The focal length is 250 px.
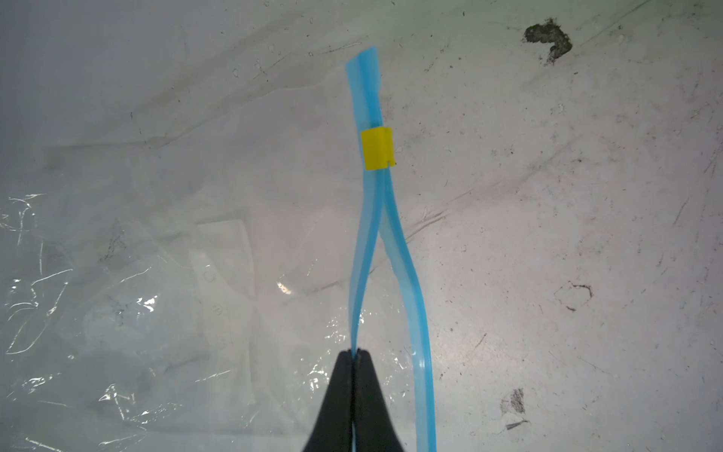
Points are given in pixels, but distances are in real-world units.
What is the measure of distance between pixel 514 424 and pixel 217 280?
25.7cm

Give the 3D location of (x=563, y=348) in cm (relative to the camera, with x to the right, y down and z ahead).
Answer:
(15.3, 8.6, 18.6)

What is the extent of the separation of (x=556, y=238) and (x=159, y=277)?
314 millimetres

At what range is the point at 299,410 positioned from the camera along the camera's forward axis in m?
0.212

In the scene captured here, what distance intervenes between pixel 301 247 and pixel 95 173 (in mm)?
188

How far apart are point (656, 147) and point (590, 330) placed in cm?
12.5

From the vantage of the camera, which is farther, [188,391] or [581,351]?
[188,391]

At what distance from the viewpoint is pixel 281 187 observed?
200 millimetres

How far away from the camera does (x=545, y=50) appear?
0.571 feet

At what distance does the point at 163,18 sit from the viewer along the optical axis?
0.201 m

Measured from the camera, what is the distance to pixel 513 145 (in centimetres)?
18.0

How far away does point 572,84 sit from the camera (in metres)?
0.174

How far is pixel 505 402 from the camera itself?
0.634ft

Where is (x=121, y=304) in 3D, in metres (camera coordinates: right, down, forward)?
(-0.205, 0.067, 0.223)

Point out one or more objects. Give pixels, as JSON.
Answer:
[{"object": "zipper", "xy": [375, 191]}]

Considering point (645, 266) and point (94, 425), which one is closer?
point (645, 266)

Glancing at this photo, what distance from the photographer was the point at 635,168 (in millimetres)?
173
